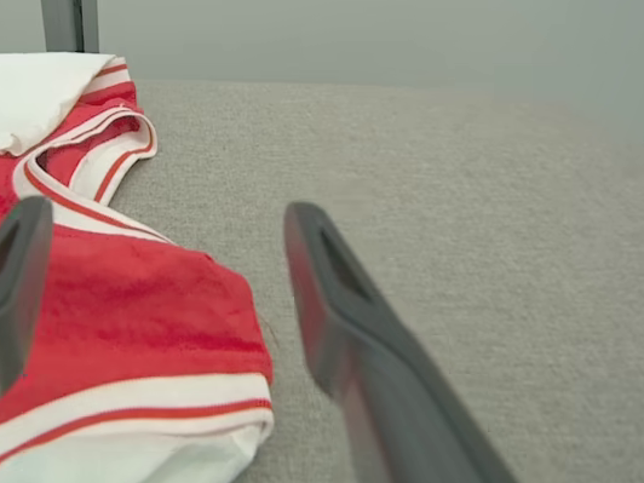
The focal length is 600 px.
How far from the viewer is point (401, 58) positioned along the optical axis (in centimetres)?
71.0

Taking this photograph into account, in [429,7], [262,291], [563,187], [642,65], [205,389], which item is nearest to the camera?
[205,389]

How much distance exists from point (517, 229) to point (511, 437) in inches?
4.76

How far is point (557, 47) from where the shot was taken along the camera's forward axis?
0.73 metres

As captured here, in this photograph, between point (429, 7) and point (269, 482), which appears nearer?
point (269, 482)

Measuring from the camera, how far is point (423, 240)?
0.962 feet

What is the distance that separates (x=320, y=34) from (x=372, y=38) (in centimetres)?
5.9

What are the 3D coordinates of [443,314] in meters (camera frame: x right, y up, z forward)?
(0.046, -0.028, 0.259)

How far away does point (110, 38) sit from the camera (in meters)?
0.63

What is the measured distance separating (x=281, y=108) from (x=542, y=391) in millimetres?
224

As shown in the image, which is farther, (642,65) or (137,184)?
(642,65)

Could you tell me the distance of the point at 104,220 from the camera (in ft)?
0.72

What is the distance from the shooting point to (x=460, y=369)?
23.9 centimetres

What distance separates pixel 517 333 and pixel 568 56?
57.9 centimetres

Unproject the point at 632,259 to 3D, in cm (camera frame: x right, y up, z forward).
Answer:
(14.1, -0.7, 31.6)

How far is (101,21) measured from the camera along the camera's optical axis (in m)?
0.62

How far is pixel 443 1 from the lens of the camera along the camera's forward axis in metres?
0.67

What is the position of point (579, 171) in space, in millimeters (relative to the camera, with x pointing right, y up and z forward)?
(142, 42, 376)

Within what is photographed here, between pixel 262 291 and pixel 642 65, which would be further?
pixel 642 65

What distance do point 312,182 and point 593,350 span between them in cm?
13.8

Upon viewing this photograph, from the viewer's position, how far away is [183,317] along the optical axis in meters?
0.20

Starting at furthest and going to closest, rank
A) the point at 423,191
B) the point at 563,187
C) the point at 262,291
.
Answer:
the point at 563,187 → the point at 423,191 → the point at 262,291

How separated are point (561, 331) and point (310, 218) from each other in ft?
0.63
